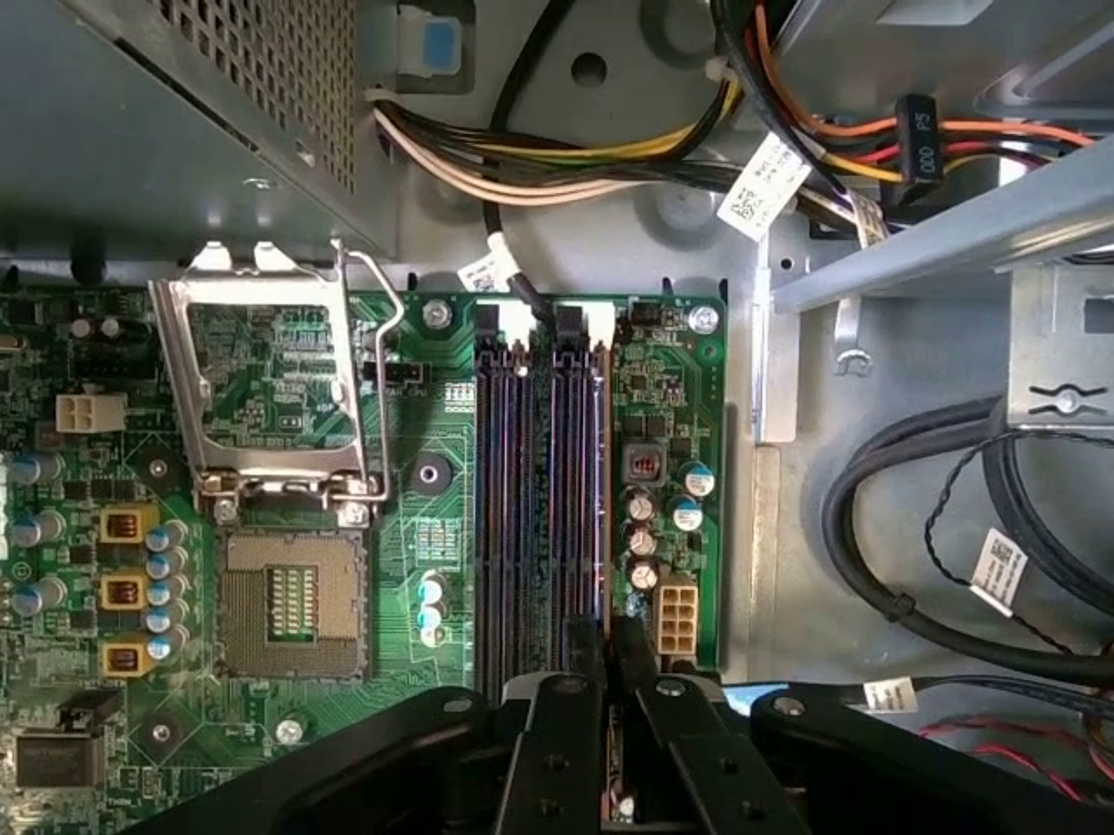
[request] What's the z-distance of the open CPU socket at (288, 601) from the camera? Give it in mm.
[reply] Around 190 millimetres.
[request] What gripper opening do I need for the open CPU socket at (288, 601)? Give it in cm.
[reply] Around 4.0 centimetres.
